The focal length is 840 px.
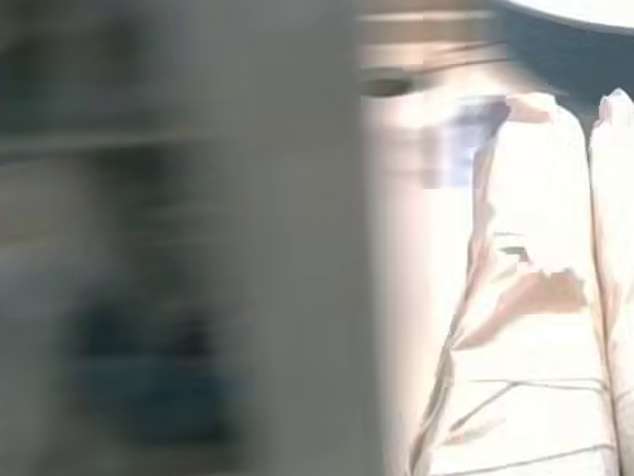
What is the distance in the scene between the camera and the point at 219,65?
25.8cm

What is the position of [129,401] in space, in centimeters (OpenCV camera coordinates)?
(-8.7, 7.8, 44.1)

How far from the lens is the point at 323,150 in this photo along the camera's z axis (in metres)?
0.28

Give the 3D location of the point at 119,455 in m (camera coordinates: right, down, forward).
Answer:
(-0.097, 0.110, 0.469)

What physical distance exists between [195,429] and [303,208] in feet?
0.65

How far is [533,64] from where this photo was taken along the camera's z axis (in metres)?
0.41

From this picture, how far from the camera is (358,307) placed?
319mm

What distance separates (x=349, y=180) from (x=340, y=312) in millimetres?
60

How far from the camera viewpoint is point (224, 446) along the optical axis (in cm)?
45.8

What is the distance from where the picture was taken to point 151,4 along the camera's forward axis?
256 mm

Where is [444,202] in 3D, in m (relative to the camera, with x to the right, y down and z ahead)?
(0.097, -0.027, 0.641)

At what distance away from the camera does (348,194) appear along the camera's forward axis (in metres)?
0.29

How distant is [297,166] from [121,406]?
0.21 metres

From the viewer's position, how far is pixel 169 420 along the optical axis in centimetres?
44.8

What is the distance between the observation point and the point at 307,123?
0.881ft
